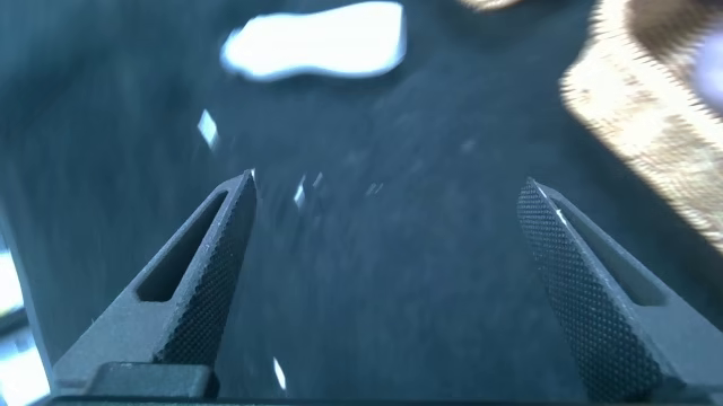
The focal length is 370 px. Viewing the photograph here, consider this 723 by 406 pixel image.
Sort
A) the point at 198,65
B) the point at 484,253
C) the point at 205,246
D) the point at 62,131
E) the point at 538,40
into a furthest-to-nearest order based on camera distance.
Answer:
the point at 62,131
the point at 198,65
the point at 538,40
the point at 484,253
the point at 205,246

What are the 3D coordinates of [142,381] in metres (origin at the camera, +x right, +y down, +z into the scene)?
(-0.037, 0.030, 0.062)

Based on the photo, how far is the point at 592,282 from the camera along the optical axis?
87 mm

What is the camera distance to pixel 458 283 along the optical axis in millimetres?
242

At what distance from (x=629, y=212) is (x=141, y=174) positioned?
37.6 centimetres

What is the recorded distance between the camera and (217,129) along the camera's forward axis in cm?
31.6

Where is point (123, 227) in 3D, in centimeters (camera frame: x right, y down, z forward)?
(-20.7, 1.8, 32.0)

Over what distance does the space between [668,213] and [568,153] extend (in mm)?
65

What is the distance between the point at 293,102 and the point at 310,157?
52 mm

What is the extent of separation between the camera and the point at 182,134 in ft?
1.064

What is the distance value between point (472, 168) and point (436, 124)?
0.042m

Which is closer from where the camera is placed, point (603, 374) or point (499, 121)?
point (603, 374)

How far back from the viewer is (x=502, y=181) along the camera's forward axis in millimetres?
247

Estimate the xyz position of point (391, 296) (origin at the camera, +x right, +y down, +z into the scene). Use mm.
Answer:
(22, 61, 252)

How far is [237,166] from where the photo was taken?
30.4cm

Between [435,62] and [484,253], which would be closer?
[484,253]

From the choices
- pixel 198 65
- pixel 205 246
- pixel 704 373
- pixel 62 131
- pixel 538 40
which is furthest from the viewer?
pixel 62 131

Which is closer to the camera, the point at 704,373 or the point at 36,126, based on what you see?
the point at 704,373

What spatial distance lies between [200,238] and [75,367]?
0.129ft

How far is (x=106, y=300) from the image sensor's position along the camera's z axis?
12.19 inches

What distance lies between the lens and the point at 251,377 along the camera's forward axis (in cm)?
26.6

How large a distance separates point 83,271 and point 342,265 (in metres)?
0.240

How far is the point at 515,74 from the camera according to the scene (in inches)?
10.27
